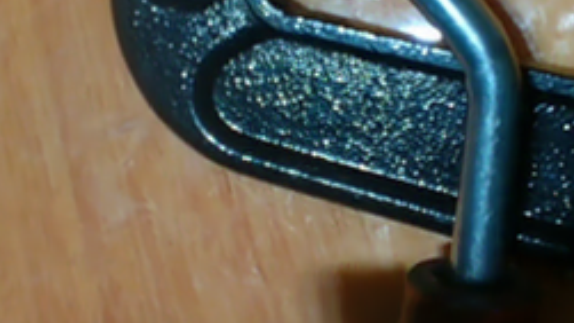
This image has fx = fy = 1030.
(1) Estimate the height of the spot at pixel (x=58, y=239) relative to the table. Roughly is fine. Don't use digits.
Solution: zero inches
